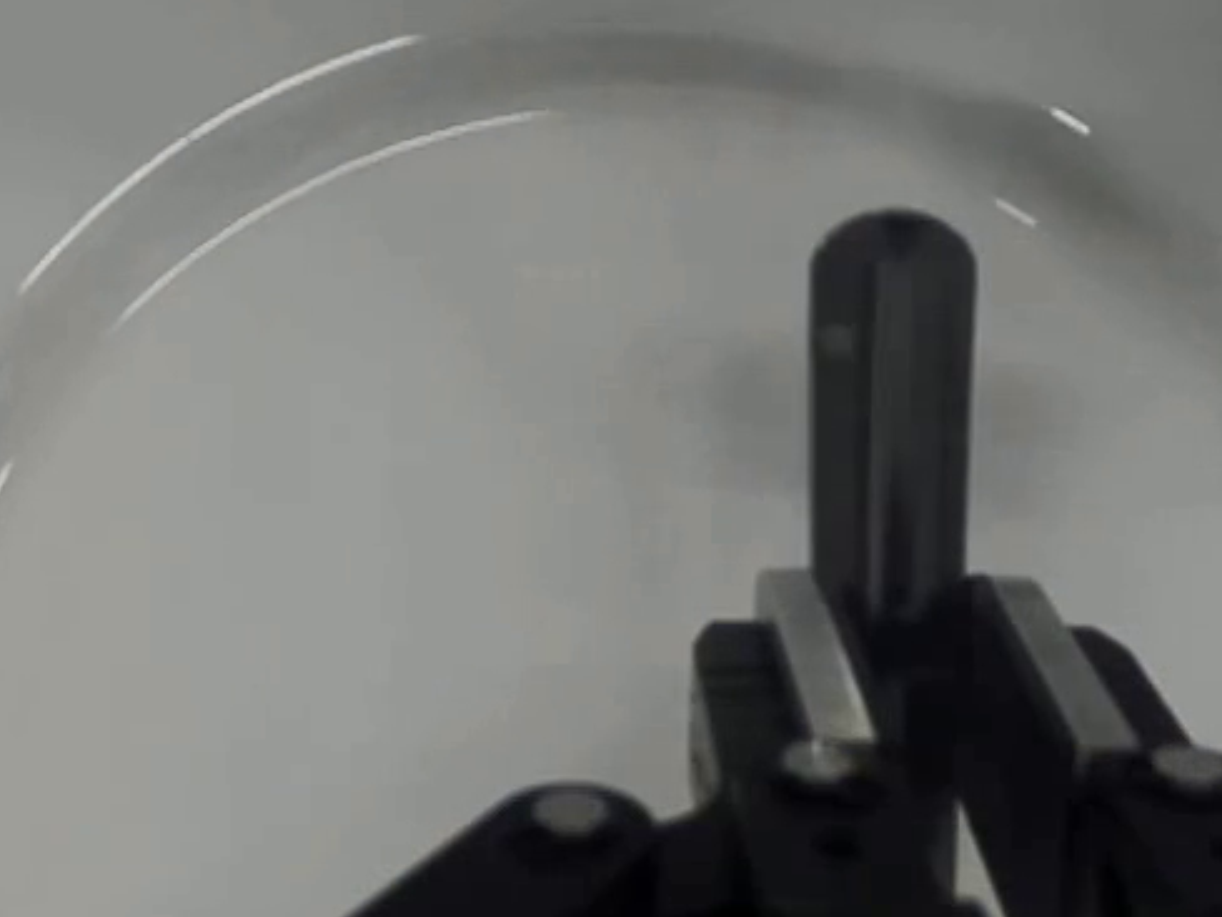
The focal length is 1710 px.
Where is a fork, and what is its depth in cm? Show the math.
Position in the image: (895, 372)
Edges: (882, 618), (895, 210)
Span in pixels = √((895 - 882)² + (618 - 210)²) = 408 px
Physical span ≈ 3.9 cm
Depth = focal length × physical span / span in pixels = 1710 × 3.9 / 408 = 16.3 cm
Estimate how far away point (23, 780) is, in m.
0.210
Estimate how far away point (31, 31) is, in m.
0.185
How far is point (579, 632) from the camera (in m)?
0.202
